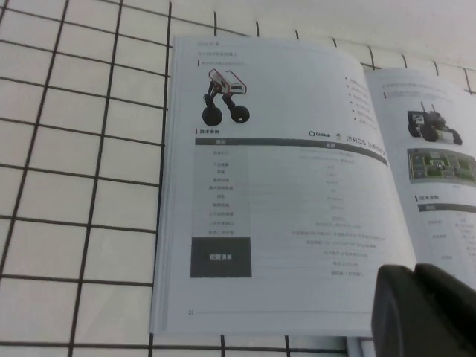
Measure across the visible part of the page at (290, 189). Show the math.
Actual size ≈ 20.7 cm
Opposite edges: (164, 182), (396, 196)
Apparent size = √((396 - 164)² + (196 - 182)²) = 232 px
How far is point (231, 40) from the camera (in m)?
0.48
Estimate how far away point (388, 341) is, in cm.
9.9
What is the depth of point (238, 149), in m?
0.39
